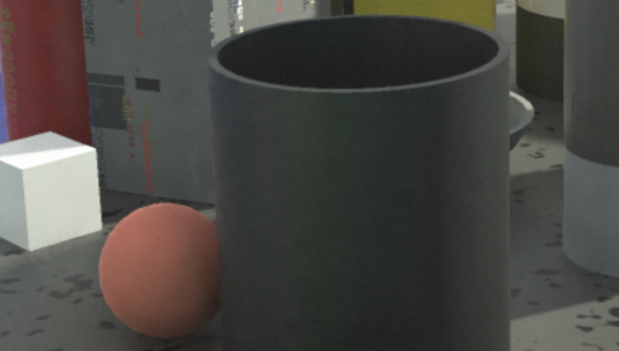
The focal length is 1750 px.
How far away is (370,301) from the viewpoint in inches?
19.75

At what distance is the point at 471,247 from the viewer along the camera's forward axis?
509 mm

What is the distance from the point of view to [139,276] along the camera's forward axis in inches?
21.63

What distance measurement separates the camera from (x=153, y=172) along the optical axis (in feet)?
2.298

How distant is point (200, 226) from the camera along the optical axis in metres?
0.559

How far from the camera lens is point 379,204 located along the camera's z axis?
49.2 centimetres

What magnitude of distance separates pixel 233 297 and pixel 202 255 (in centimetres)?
3.1

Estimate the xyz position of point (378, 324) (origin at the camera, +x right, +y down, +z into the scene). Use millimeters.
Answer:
(20, 43, 504)

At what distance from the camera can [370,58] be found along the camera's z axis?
568 millimetres

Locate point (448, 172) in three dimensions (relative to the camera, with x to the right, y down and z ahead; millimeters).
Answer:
(39, -1, 496)

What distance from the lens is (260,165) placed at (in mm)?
500

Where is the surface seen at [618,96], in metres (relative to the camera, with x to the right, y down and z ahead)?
(0.103, -0.026, 0.587)

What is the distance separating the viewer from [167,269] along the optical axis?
0.548 metres
